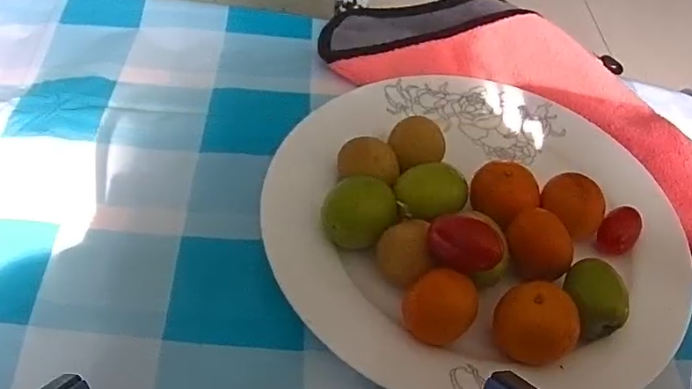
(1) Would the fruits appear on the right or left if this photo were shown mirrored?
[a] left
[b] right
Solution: [a] left
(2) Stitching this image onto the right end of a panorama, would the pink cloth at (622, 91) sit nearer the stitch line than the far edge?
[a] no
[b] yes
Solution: [a] no
